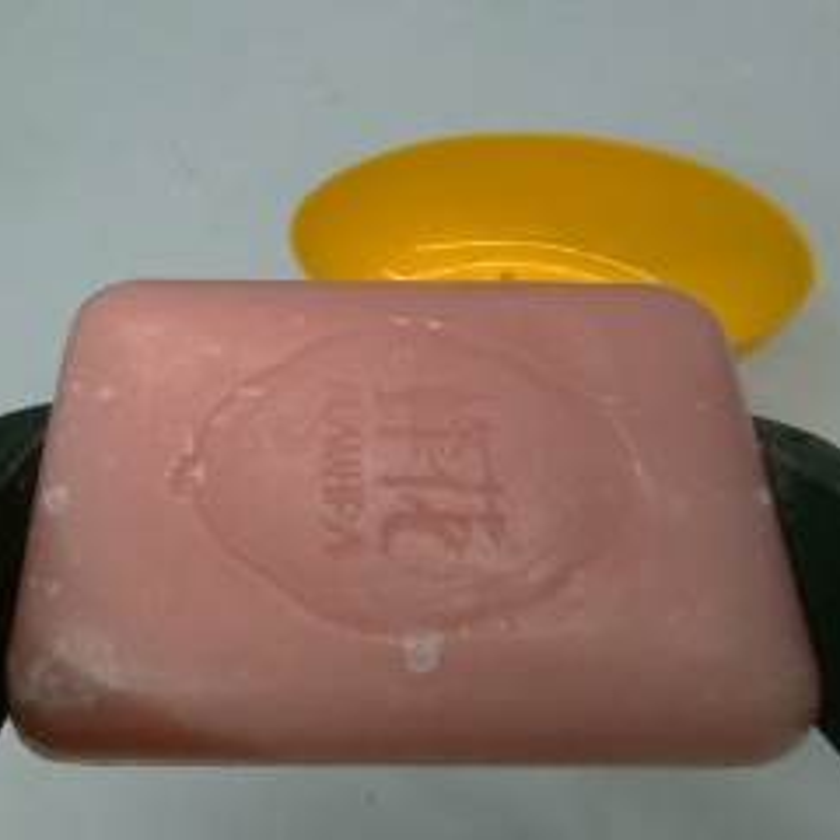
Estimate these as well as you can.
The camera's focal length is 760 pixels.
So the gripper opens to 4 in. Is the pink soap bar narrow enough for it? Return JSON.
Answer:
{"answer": true}
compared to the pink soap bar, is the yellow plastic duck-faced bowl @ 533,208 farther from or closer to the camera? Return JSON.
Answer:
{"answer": "farther"}
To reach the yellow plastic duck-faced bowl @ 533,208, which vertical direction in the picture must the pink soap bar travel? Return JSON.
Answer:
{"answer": "up"}
